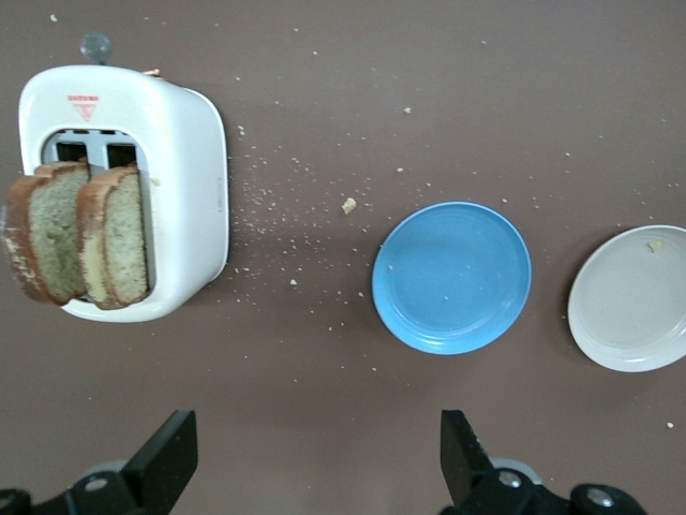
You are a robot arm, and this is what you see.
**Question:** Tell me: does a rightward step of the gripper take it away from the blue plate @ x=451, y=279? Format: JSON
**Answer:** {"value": false}

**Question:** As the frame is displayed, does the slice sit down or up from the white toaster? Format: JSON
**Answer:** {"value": "down"}

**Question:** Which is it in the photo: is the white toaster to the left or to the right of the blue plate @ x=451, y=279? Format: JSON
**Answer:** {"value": "left"}

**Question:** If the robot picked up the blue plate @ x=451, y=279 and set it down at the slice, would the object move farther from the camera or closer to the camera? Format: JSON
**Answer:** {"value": "closer"}

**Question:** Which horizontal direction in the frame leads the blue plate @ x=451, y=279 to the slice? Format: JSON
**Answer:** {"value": "left"}

